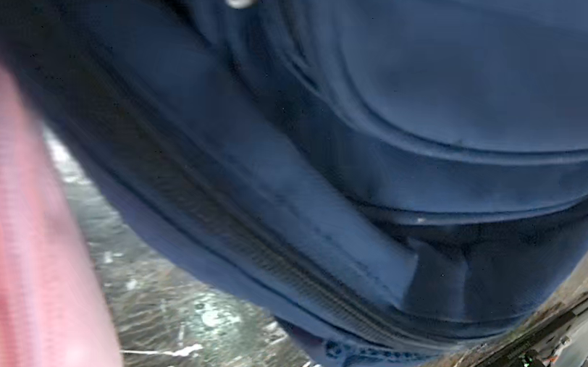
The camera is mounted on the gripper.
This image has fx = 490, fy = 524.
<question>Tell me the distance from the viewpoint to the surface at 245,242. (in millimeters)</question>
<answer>It's 100 mm away.</answer>
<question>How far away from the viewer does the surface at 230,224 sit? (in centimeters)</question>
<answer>Close to 9.7 cm.</answer>
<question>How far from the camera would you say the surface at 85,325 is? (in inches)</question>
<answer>Depth: 5.2 in.</answer>
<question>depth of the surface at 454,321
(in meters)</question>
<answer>The camera is 0.147 m from the surface at 454,321.</answer>
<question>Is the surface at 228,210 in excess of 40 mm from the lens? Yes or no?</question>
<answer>Yes</answer>
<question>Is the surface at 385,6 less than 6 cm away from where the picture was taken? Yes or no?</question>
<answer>No</answer>
